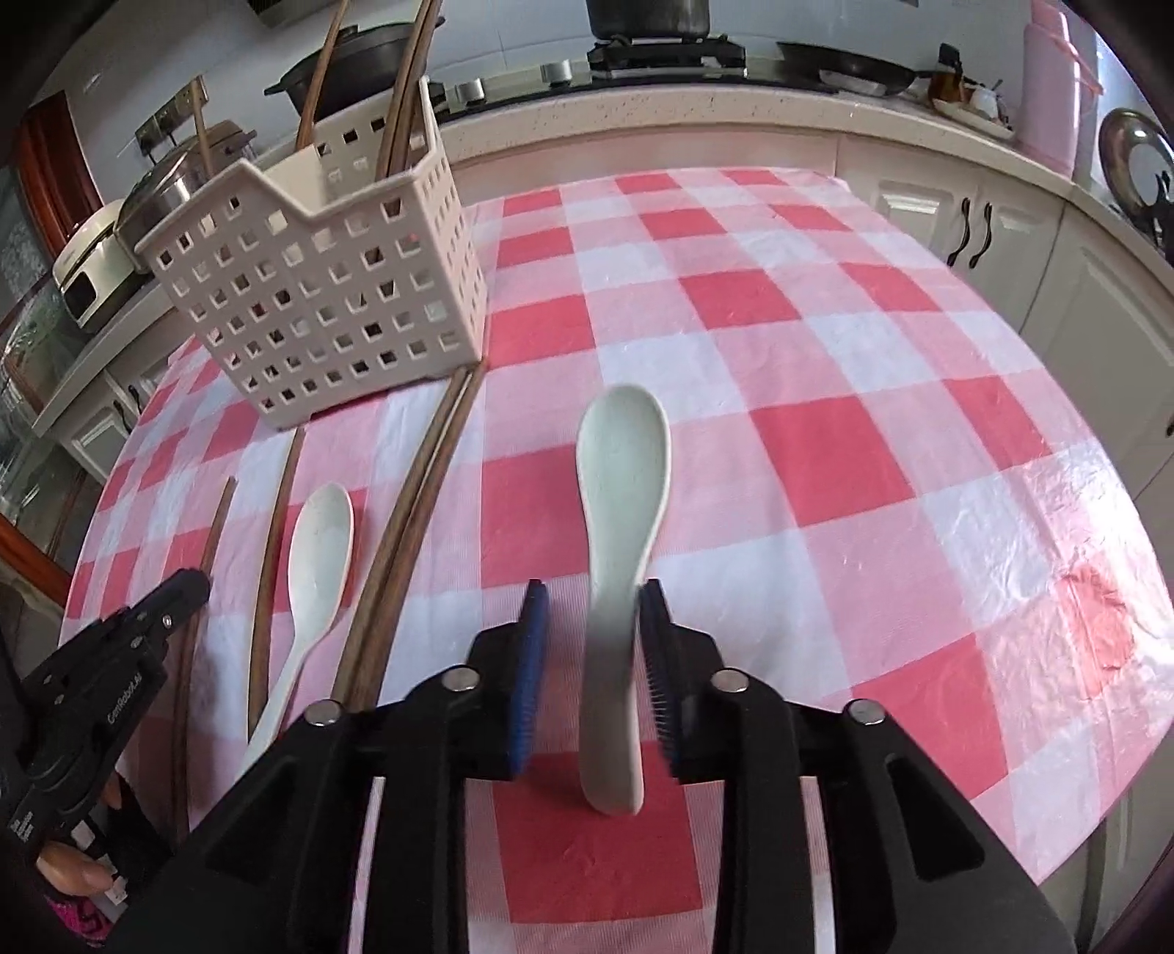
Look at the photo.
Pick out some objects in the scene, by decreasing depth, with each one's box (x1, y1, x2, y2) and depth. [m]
- white plastic basket: [136, 77, 487, 428], 0.163 m
- brown wooden chopstick: [247, 427, 305, 738], 0.149 m
- brown wooden chopstick: [343, 362, 485, 711], 0.135 m

